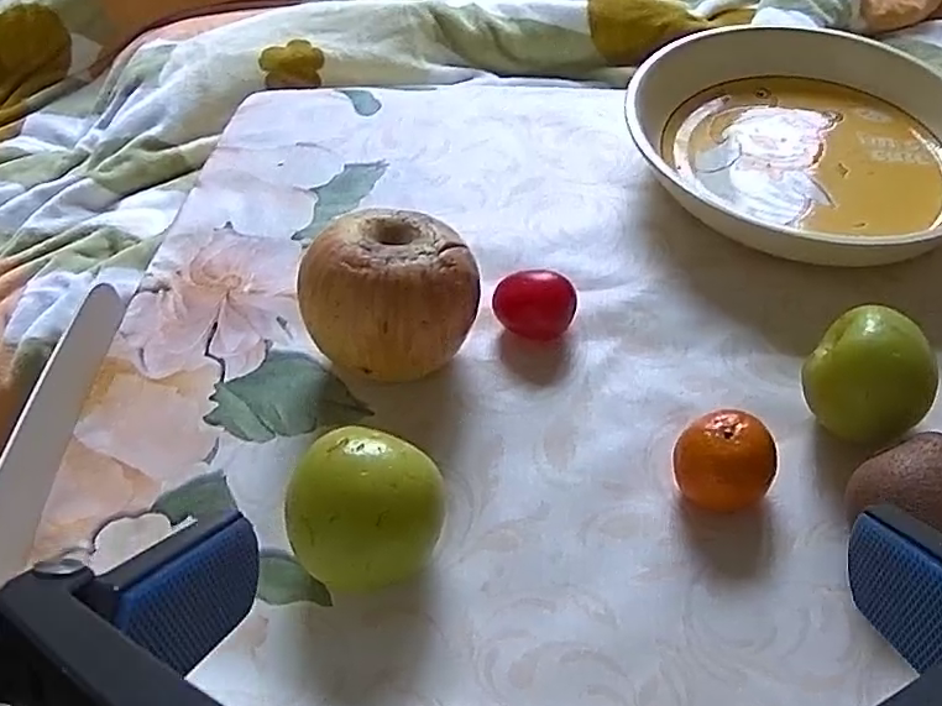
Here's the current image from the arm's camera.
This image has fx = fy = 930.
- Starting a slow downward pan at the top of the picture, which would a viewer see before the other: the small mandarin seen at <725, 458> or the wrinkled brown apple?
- the wrinkled brown apple
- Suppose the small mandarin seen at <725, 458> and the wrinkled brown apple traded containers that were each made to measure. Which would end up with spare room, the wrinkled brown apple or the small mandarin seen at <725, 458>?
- the small mandarin
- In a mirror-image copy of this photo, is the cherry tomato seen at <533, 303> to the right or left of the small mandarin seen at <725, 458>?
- right
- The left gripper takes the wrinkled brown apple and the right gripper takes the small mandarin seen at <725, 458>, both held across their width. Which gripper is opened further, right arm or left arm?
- left arm
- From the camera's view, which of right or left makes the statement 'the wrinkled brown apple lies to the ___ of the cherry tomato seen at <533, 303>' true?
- left
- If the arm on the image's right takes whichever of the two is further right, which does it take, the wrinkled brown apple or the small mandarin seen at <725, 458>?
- the small mandarin
